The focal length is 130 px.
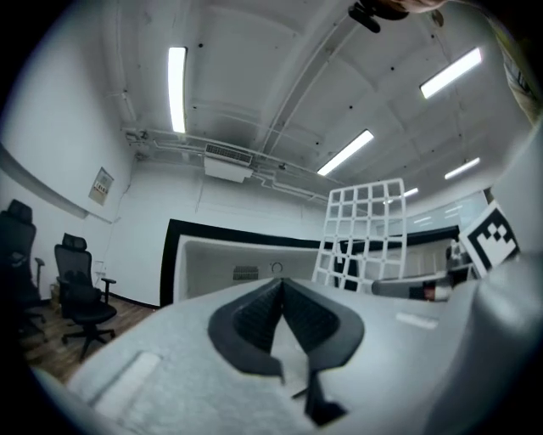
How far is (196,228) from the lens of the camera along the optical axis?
0.193m

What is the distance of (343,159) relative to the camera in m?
2.038

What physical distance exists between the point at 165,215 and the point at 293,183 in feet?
9.822

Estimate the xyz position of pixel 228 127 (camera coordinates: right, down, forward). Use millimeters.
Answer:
(-868, -1717, 2081)

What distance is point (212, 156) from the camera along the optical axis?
2.159 meters

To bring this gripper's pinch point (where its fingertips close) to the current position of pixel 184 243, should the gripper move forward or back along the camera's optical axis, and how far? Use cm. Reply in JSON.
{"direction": "forward", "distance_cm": 6.8}

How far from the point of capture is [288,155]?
291.9 cm

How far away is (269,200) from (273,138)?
1.454 m

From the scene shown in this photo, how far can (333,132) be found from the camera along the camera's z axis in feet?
7.269

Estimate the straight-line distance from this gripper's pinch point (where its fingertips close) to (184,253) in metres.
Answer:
0.178

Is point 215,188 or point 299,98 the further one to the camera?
point 215,188

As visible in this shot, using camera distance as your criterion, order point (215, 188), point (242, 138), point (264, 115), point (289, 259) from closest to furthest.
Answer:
1. point (289, 259)
2. point (264, 115)
3. point (242, 138)
4. point (215, 188)

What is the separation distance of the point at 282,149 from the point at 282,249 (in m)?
2.989

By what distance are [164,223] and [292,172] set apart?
3.078m

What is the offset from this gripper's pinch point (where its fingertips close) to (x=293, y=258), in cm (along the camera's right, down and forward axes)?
(6.6, 11.1, 37.3)

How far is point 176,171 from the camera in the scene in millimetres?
2415

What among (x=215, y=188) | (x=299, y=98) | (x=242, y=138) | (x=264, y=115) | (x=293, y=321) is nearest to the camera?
(x=293, y=321)

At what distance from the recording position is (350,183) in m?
3.815

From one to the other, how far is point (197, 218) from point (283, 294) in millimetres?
2774

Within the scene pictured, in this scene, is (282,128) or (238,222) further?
(238,222)

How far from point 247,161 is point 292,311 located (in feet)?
8.427

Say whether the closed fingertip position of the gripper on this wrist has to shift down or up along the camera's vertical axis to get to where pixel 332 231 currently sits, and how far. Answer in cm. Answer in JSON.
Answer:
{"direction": "down", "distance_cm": 40.4}

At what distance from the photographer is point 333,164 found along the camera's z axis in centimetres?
219.6

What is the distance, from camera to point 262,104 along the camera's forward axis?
1.689 meters

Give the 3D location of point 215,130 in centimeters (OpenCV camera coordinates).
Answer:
(-115.0, -171.0, 212.7)

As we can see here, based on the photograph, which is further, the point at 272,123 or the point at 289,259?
the point at 272,123

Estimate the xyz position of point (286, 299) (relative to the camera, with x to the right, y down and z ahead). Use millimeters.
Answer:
(10, 70, 97)
